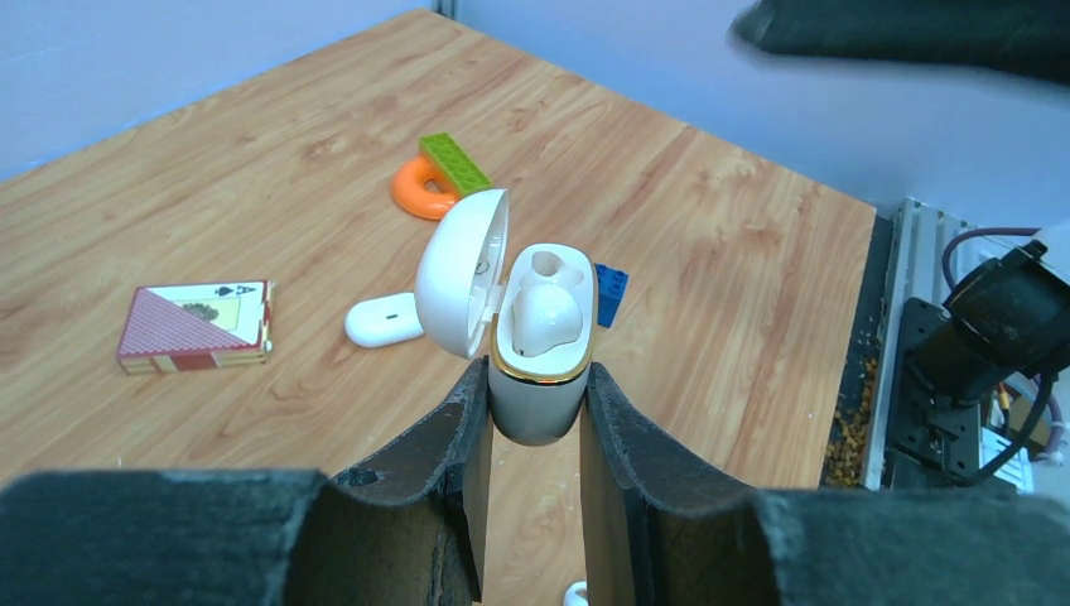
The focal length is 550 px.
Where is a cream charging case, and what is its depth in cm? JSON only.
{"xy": [536, 309], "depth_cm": 11.3}
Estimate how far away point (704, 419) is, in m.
0.434
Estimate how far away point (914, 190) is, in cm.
69.6
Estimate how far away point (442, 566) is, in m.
0.064
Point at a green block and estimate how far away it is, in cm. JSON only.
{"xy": [439, 148], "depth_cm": 54.8}
